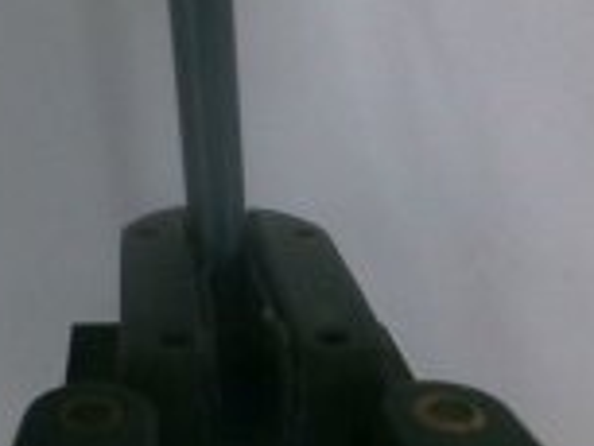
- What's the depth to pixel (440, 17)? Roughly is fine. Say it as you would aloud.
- seventeen centimetres
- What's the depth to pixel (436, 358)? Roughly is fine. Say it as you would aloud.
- fifteen centimetres
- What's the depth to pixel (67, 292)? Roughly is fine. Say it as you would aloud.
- fifteen centimetres
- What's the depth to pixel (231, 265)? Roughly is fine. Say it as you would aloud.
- nine centimetres
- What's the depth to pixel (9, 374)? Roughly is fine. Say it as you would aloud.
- fifteen centimetres
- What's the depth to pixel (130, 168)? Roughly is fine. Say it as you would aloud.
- sixteen centimetres
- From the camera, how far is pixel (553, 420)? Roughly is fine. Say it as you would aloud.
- fifteen centimetres
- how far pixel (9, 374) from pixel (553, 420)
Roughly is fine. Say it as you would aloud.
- nine centimetres
